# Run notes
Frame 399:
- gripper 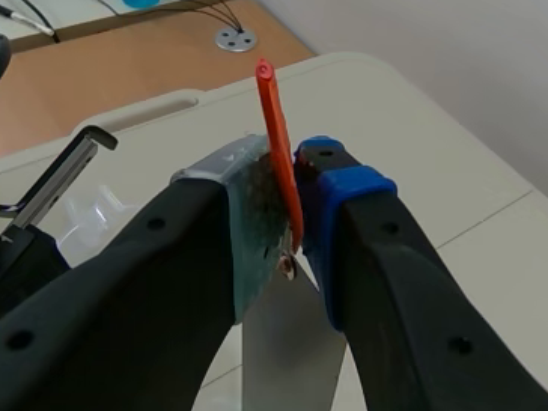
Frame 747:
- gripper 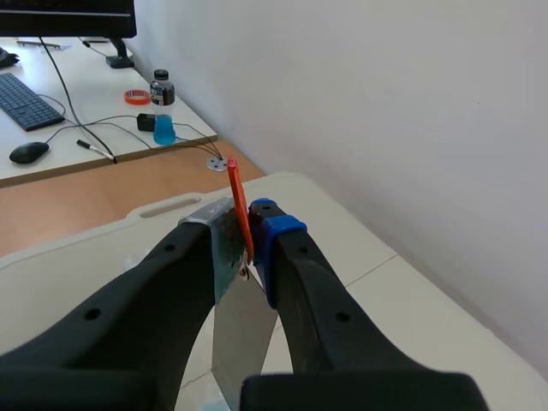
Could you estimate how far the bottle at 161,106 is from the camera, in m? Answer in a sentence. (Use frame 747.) The distance between the lens and the bottle at 161,106 is 0.985 m.
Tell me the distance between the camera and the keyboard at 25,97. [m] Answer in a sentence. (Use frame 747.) The camera is separated from the keyboard at 25,97 by 1.097 m.
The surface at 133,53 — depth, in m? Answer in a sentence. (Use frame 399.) The surface at 133,53 lies at roughly 0.996 m from the camera.
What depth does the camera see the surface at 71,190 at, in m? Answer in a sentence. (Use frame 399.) The distance between the lens and the surface at 71,190 is 0.523 m.
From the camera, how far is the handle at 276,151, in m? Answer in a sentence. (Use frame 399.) The photo places the handle at 276,151 at a depth of 0.116 m.
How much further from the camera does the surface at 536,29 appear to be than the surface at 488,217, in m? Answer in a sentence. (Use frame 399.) The range offset of the surface at 536,29 beyond the surface at 488,217 is 0.104 m.
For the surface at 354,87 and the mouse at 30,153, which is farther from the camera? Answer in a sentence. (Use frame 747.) Seen from the camera, of the surface at 354,87 and the mouse at 30,153 the further one is the mouse at 30,153.
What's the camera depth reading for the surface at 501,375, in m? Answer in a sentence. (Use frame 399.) From where the picture was taken, the surface at 501,375 is about 0.061 m away.
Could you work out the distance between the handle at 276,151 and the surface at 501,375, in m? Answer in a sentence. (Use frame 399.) The 3D distance between the handle at 276,151 and the surface at 501,375 comes to 0.066 m.
